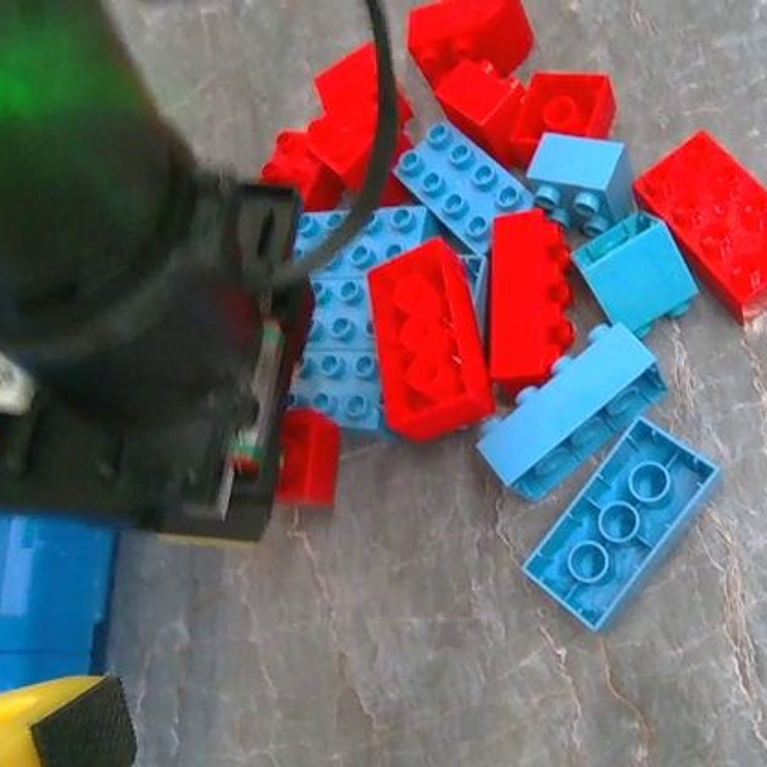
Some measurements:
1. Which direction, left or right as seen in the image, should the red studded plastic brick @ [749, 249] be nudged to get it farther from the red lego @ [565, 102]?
right
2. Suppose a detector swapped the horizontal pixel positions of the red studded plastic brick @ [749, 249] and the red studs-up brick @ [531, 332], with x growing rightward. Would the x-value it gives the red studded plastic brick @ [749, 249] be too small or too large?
too small
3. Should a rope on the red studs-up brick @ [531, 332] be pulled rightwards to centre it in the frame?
no
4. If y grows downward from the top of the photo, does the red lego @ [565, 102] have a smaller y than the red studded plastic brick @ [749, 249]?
yes
